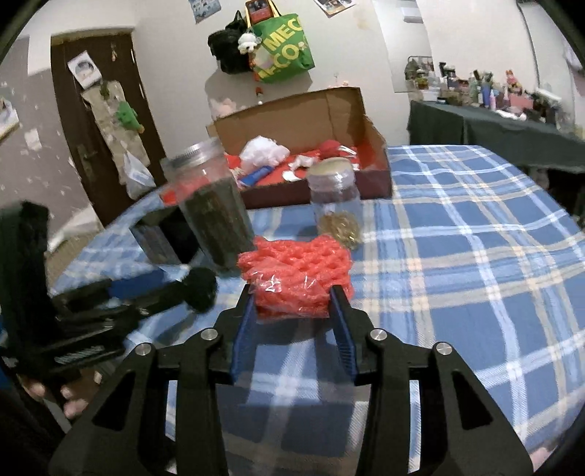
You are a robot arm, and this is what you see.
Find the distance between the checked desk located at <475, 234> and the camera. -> 168 mm.
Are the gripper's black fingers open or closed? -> The gripper's fingers are open, with a gap between them.
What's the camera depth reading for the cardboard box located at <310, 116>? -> 454 mm.
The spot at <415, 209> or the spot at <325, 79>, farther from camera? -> The spot at <325, 79>.
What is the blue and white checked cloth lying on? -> The checked cloth is spread over the table.
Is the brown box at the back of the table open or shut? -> Open
